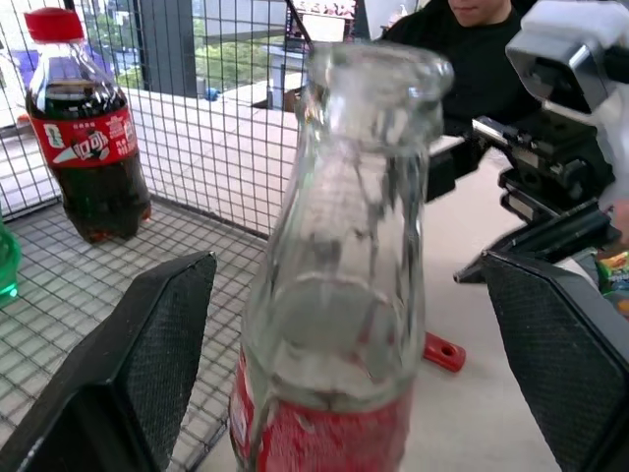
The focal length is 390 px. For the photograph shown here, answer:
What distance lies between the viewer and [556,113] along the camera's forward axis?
18.9cm

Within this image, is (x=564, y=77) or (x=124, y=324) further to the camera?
(x=564, y=77)

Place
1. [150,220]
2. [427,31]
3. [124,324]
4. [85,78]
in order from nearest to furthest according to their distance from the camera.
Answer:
1. [124,324]
2. [85,78]
3. [150,220]
4. [427,31]

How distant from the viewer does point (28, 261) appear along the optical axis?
0.275 meters

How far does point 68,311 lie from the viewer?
0.240 metres

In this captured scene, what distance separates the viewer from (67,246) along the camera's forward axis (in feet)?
0.963

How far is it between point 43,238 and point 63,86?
0.123m

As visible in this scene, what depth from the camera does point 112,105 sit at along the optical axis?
25.5cm

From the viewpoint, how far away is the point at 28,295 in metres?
0.247

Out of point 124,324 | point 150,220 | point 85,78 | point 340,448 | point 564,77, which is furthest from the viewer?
point 150,220

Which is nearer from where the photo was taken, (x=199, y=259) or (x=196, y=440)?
(x=199, y=259)

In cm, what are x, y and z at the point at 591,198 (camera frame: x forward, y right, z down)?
(17.6, 12.5, -1.8)

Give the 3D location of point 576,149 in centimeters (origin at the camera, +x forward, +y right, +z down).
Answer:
(17.2, 11.6, -3.9)

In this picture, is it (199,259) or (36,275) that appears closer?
(199,259)

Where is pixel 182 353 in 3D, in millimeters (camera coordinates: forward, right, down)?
(76, -26, 23)

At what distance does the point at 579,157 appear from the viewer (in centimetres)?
17.1

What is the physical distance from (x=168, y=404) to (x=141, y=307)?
19mm

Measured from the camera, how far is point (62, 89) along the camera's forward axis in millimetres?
239

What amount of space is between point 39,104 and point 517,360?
281mm

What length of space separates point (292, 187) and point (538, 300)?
0.055 meters

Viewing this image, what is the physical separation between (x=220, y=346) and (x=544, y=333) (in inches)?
7.36

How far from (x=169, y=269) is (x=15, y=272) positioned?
226 millimetres

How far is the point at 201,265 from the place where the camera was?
0.091 meters
